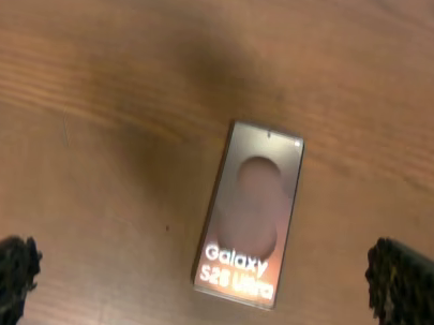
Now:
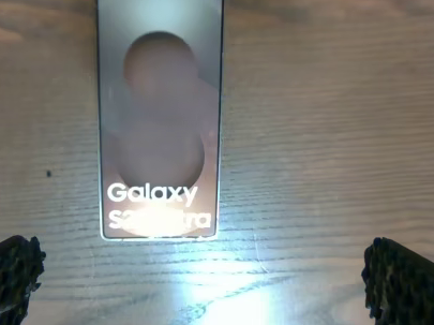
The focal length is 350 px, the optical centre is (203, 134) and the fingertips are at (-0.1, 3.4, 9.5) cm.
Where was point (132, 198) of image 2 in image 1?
[221, 260]
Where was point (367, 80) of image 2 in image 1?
[385, 222]
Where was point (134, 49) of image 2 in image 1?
[246, 163]
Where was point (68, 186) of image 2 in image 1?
[177, 241]
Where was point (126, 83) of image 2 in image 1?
[237, 182]
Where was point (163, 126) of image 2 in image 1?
[252, 215]
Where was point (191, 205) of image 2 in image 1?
[260, 277]
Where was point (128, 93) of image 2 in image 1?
[236, 188]
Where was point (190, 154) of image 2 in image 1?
[266, 239]
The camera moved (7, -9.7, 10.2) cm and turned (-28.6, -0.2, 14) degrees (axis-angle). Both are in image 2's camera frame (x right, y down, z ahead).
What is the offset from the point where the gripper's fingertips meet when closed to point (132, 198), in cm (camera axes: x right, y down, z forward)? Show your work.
In image 1: (221, 260)
Lens distortion: small
Corrected for the turn = (221, 260) rotated by (28.6, 0.2, -14) degrees = (229, 74)
Disparity in y = 74 − 198 = -124 px
Pixels from centre = 74 − 134 = -60 px
Depth = (focal length × move down − pixels from centre × move ahead) / disparity = (350 × (-9.7) − (-60) × 10.2) / (-124) = (-3395 − (-612)) / (-124) = -2783 / (-124) = 22.4 cm
Right of the camera = (x − centre x) × depth / focal length = (132 − 203) × 22.4 / 350 = -4.5 cm
Down from the camera = (y − centre y) × depth / focal length = (198 − 134) × 22.4 / 350 = 4.1 cm
From the fingertips = (right, down, depth) − fingertips = (-4.5, 4.1, 22.4) − (-0.1, 3.4, 9.5) = (-4.4, 0.7, 12.9) cm
Between the fingers? no
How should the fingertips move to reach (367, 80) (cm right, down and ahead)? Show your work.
In image 1: (385, 222)
Lens distortion: small
Corrected for the turn = (385, 222) rotated by (28.6, 0.2, -14) degrees = (387, -4)
Disparity in y = -4 − 80 = -84 px
Pixels from centre = -4 − 134 = -138 px
Depth = (focal length × move down − pixels from centre × move ahead) / disparity = (350 × (-9.7) − (-138) × 10.2) / (-84) = (-3395 − (-1407.6)) / (-84) = -1987.4 / (-84) = 23.7 cm
Right of the camera = (x − centre x) × depth / focal length = (367 − 203) × 23.7 / 350 = 11.1 cm
Down from the camera = (y − centre y) × depth / focal length = (80 − 134) × 23.7 / 350 = -3.7 cm
From the fingertips = (right, down, depth) − fingertips = (11.1, -3.7, 23.7) − (-0.1, 3.4, 9.5) = (11.2, -7.1, 14.2) cm
Between the fingers? no
